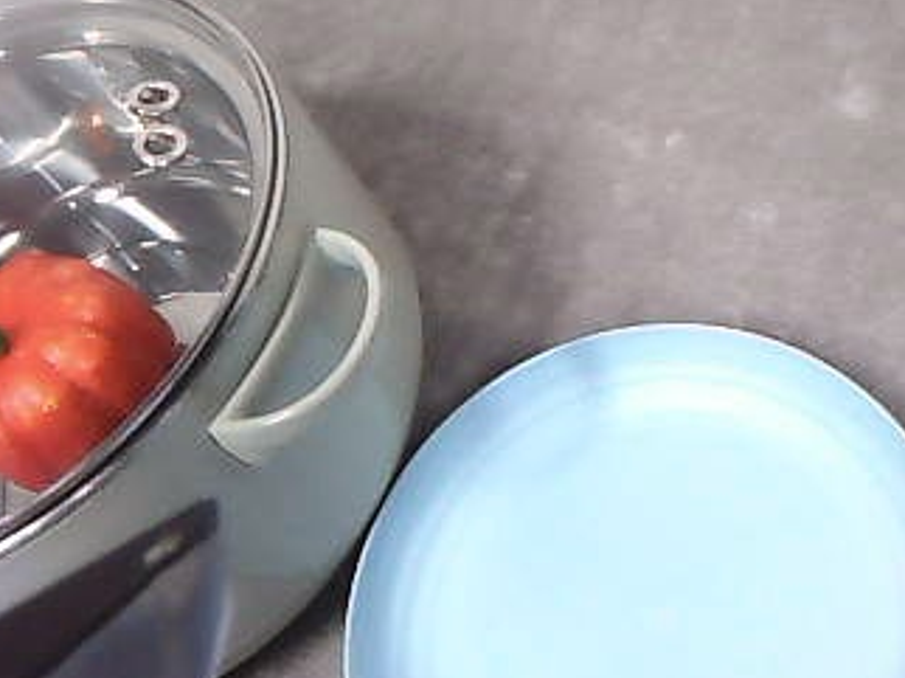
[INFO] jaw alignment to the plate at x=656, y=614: right: 27 mm, then down: 178 mm
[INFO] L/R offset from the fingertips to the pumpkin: left: 168 mm
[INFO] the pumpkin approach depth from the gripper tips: 258 mm
